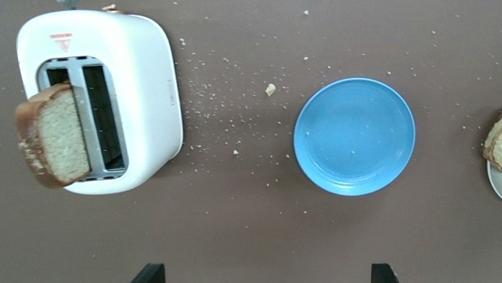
Compared with the toaster at pixel (113, 57), does the toast at pixel (51, 139) have more room between it and the photo's bottom edge?

no

Which side of centre, right or left, is the only one the toaster at pixel (113, 57) is absent from?

right

Mirror this picture across its vertical midline: is the toast at pixel (51, 139) now left or right of centre?

right

